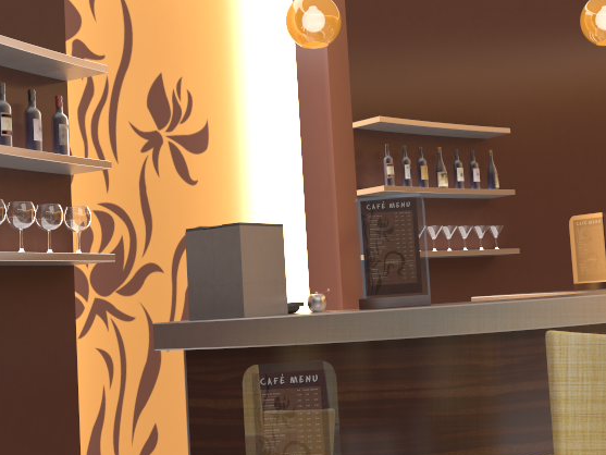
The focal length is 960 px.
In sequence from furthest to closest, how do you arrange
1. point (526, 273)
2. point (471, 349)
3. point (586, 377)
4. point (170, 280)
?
point (526, 273)
point (170, 280)
point (471, 349)
point (586, 377)

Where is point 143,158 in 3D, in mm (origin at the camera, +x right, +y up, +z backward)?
(-967, 421, -5946)

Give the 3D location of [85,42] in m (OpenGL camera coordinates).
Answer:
(-1.26, 1.07, -5.70)

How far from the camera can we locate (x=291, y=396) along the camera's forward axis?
7.05ft

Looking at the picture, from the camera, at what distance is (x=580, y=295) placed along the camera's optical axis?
3428 mm

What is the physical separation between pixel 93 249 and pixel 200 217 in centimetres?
86

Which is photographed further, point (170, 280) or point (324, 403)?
point (170, 280)

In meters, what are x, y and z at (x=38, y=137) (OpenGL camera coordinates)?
(-1.13, 0.39, -4.23)

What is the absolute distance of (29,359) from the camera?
4297 mm

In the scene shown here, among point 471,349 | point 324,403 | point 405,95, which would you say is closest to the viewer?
point 324,403

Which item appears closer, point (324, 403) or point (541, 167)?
point (324, 403)

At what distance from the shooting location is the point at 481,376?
3232 mm

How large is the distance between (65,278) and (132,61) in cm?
189

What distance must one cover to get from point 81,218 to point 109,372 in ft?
4.97

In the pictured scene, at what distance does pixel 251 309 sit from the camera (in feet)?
11.5

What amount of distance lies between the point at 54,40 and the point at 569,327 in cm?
273

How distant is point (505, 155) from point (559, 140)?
0.57m

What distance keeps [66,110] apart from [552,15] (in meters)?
4.34

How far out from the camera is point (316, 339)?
3.24 m

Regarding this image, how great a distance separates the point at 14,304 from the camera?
13.9 ft

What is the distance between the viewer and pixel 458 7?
7025 millimetres

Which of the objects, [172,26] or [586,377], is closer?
[586,377]

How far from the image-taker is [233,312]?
11.5 feet
